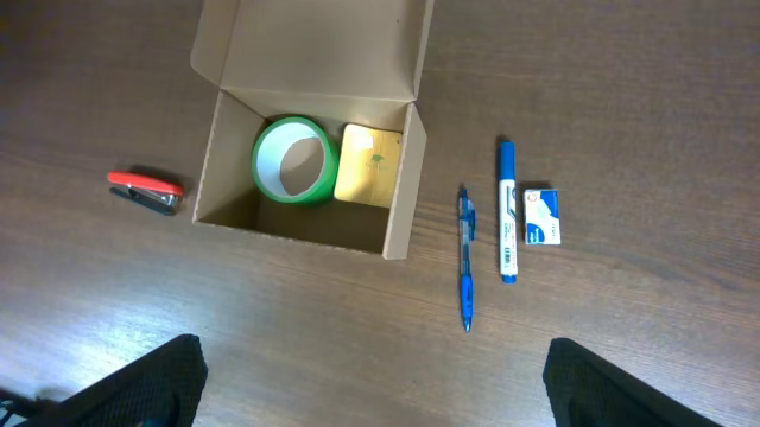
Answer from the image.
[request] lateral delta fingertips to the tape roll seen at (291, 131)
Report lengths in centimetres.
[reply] Probably 9.5 centimetres left.
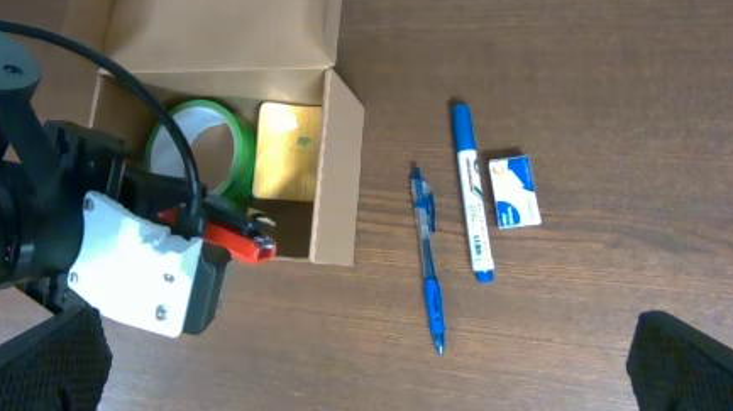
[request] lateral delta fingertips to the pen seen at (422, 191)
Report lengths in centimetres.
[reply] Probably 3.9 centimetres right.
